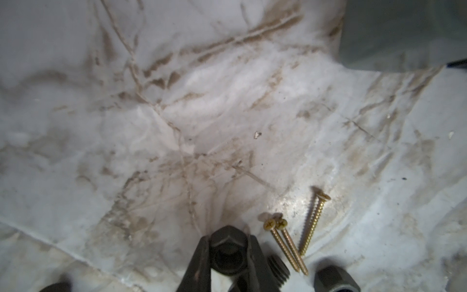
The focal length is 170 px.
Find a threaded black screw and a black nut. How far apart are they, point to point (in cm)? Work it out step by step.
Threaded black screw: at (278, 270), depth ~ 9.5 cm
Black nut: at (336, 279), depth ~ 9.5 cm
Offset in the image plane ~ 3.4 cm
Depth offset = 9.5 - 9.5 = 0.0 cm
Total distance = sqrt(offset in the image plane**2 + depth offset**2) = sqrt(3.4**2 + 0.0**2) = 3.4 cm
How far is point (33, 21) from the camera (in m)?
0.076
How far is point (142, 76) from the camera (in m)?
0.081
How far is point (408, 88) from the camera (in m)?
0.083
